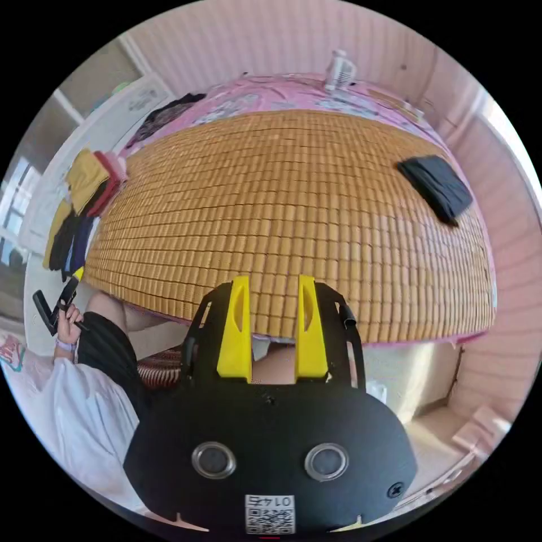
Query: From this vantage point, how far off is the point at column 314, row 196 in millimetres? A rough figure will do. Digits only.
Result: 342
Query: Measured from the camera, is the point at column 377, row 171 farther than the point at column 168, row 170? Yes or no?
Result: no
Query: How distant is the point at column 337, row 236 from the point at column 377, row 171 in millimetres? A rough figure will do. Digits only.
Result: 268
